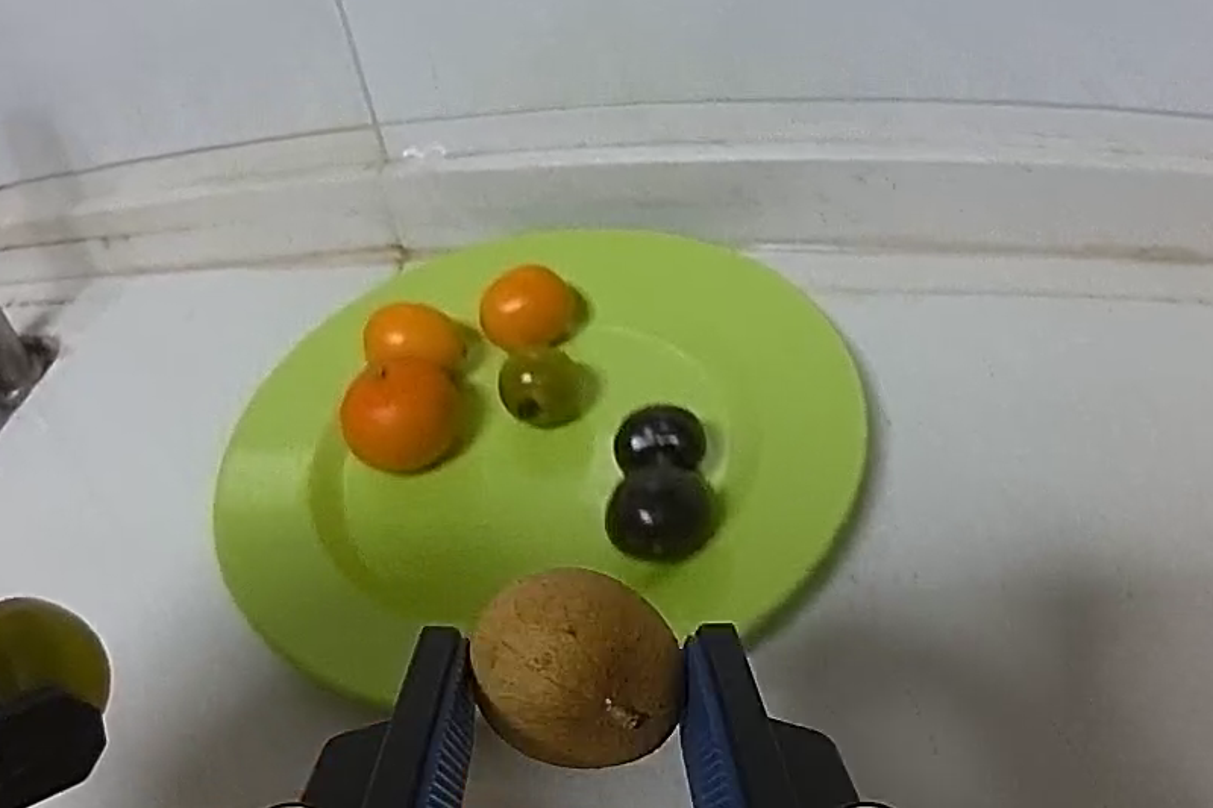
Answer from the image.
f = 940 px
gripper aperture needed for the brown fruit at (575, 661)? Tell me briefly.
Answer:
About 0.025 m across.
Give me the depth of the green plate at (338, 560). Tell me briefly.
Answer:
Its depth is about 0.287 m.
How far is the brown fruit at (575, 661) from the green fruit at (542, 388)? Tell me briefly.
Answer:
Approximately 0.205 m.
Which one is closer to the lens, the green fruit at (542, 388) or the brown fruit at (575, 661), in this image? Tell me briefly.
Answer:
The brown fruit is closer to the camera.
